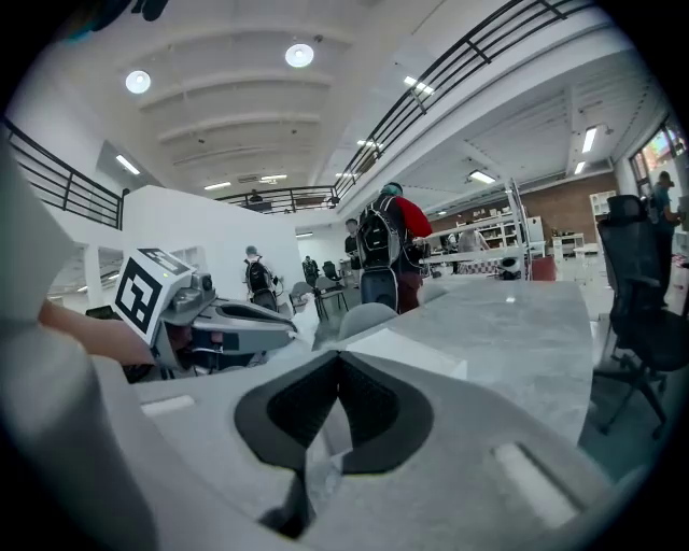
### distance camera point column 403, row 157
(a) 138 cm
(b) 234 cm
b

### What's the camera depth reading for point column 412, row 146?
(a) 416 cm
(b) 209 cm
b

### Calculate the distance from point column 452, row 319 to point column 403, row 157.
(a) 154 cm
(b) 286 cm
(c) 533 cm
b

### What is the depth value of point column 452, row 319?
(a) 25 cm
(b) 53 cm
b

